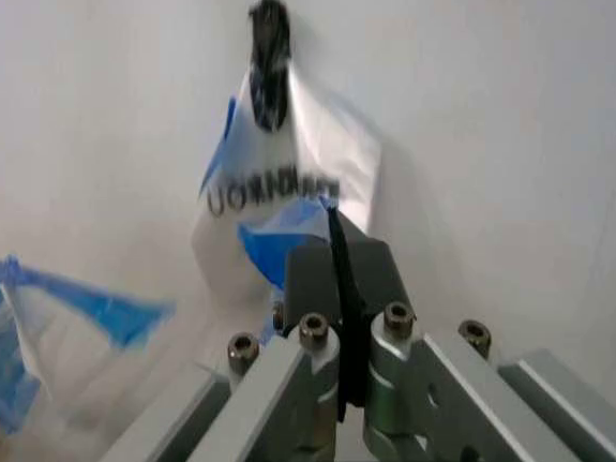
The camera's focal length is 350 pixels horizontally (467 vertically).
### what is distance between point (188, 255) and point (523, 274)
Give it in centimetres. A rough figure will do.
They're about 49 centimetres apart.

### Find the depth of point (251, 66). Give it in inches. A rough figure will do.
It's 17 inches away.

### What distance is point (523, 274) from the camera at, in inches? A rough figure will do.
Roughly 18 inches from the viewpoint.

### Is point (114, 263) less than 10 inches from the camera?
Nope

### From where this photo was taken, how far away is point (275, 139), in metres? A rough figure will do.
That's 0.47 metres.

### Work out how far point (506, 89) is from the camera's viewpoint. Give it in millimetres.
Roughly 403 millimetres from the viewpoint.

